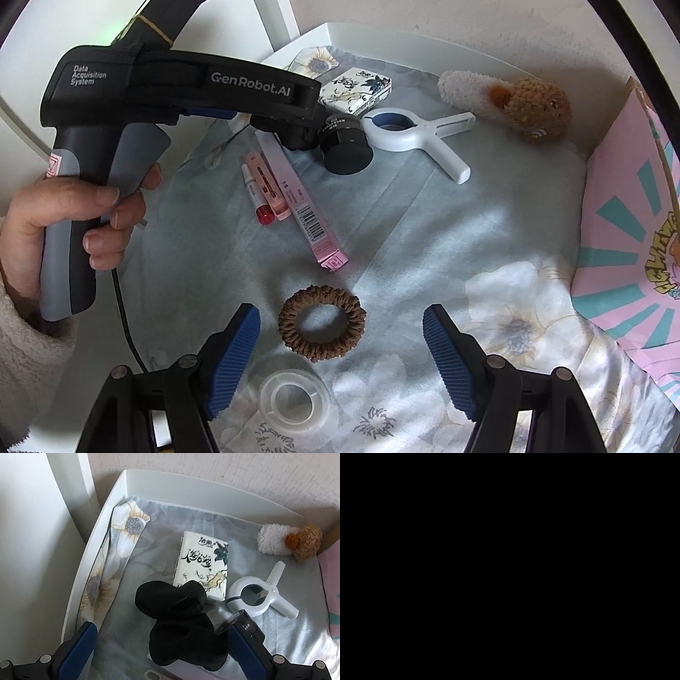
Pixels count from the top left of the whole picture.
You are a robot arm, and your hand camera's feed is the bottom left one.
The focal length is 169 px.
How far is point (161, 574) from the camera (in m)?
0.139
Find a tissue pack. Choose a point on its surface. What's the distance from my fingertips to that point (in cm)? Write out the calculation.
Where the fingertips would meet: pixel (162, 625), depth ≈ 13.1 cm
Tissue pack: pixel (201, 565), depth ≈ 14.1 cm
Ahead = object depth - fingertip depth = 14.1 - 13.1 = 1.0 cm
Right of the fingertips ≈ 3.3 cm
Down from the fingertips ≈ -4.8 cm
Distance = √(ahead² + right² + down²) = √(1.0² + 3.3² + (-4.8)²) = 5.9 cm
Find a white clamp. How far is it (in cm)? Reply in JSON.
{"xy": [261, 593], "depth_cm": 13.8}
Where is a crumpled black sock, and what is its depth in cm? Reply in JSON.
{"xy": [179, 626], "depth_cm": 10.4}
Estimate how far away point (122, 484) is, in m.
0.163
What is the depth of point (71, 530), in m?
0.188
